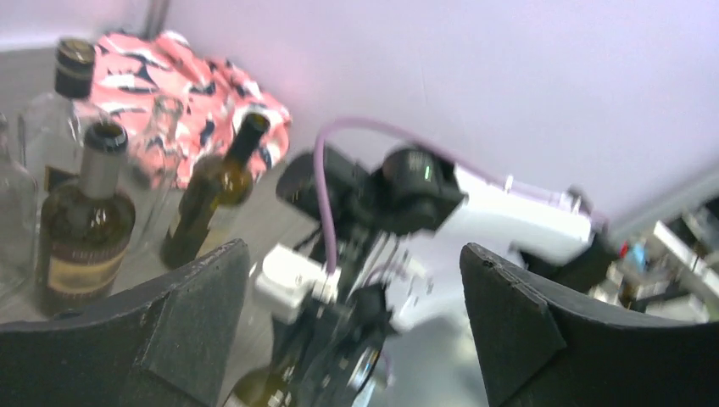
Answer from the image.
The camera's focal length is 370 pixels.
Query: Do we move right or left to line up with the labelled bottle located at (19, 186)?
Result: left
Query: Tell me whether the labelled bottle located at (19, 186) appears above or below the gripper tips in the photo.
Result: Above.
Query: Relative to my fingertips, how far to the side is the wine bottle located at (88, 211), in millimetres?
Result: 237 left
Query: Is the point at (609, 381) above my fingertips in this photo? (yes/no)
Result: No.
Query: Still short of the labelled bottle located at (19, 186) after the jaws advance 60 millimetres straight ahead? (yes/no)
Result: Yes.
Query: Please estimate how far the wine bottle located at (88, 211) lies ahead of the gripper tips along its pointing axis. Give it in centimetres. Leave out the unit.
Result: 12.0
